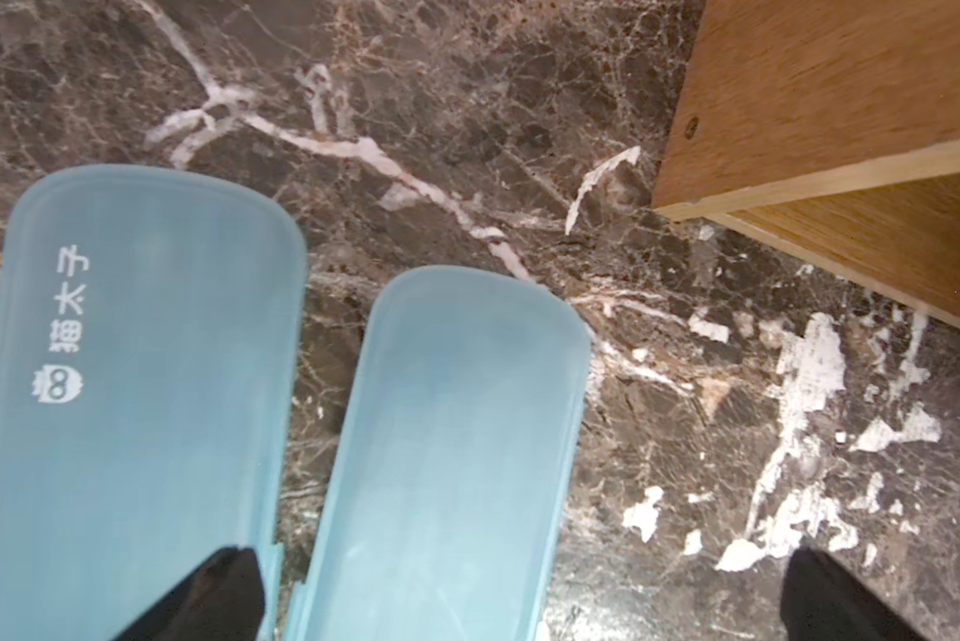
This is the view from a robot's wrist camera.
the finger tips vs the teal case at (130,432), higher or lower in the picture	lower
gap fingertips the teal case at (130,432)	11.9 cm
